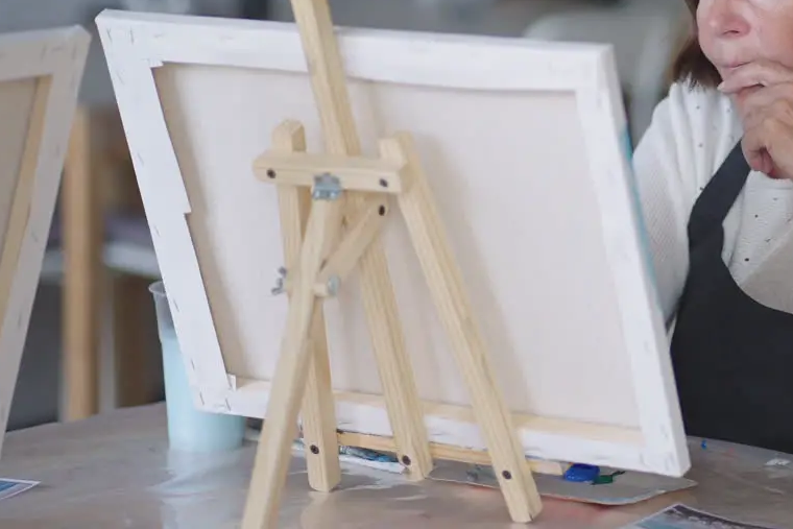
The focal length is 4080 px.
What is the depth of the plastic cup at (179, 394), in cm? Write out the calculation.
Edges: (162, 282), (183, 453)
True span ~ 13.3 cm
Apparent span = sqrt((183 - 162)**2 + (453 - 282)**2) = 172 px
Depth = focal length * true span / apparent span = 4080 * 13.3 / 172 = 315.5 cm
